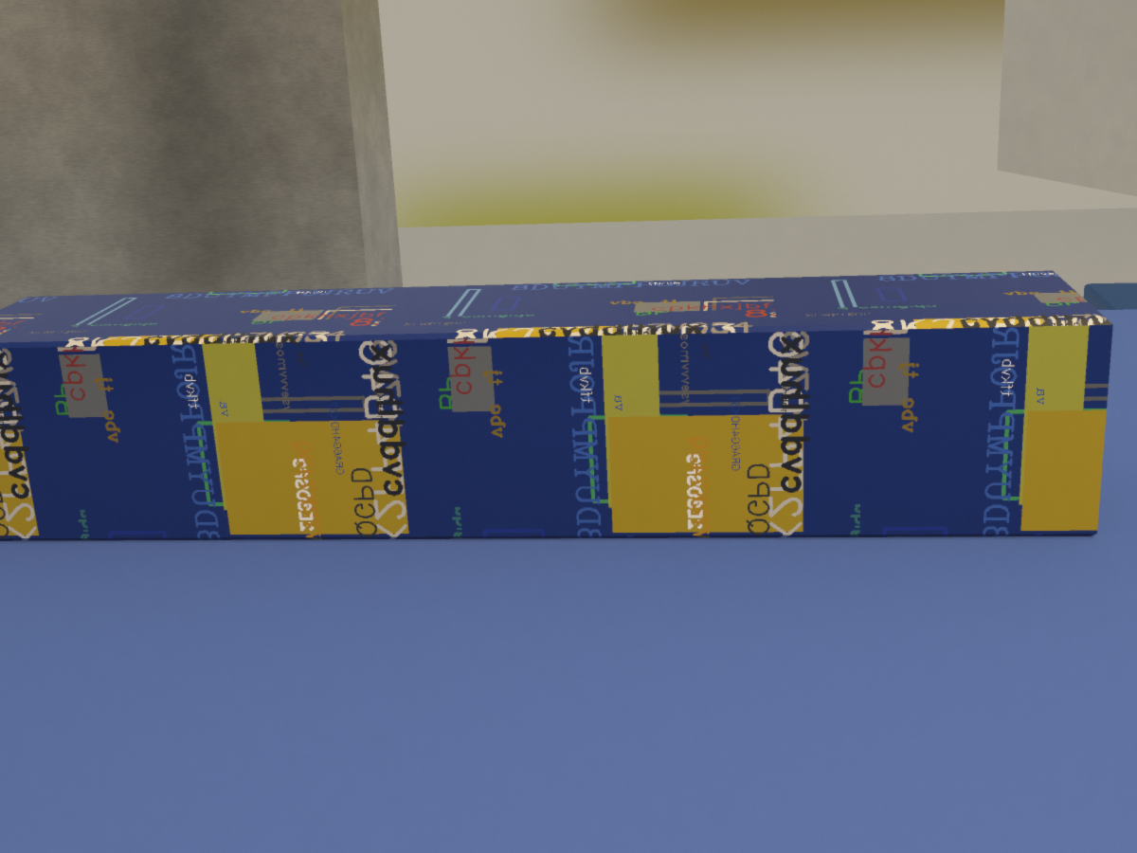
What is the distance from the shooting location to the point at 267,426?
23.6 cm

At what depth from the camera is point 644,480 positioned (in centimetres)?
23.2

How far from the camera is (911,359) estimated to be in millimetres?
221

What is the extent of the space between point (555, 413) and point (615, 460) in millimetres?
13

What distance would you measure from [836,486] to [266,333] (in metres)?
0.099

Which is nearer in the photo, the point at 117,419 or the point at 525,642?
the point at 525,642

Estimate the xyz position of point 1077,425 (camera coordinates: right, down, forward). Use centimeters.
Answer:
(8.2, 0.0, 22.1)

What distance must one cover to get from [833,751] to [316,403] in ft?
0.356

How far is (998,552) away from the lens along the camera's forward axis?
22.4 cm

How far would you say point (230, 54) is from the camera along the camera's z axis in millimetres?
1919

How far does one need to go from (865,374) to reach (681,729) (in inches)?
2.92

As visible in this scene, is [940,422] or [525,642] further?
[940,422]

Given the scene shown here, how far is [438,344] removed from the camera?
22.8 cm

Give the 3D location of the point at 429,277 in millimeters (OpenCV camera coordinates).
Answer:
(-371, -399, 3678)

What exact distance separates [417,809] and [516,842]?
0.046ft

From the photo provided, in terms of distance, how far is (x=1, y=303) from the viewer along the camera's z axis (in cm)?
207.9

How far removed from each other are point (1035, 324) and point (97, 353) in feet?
0.509

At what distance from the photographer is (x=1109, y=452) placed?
0.266 meters

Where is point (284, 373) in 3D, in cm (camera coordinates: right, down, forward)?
(-4.8, -0.9, 23.3)

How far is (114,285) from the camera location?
2048 millimetres
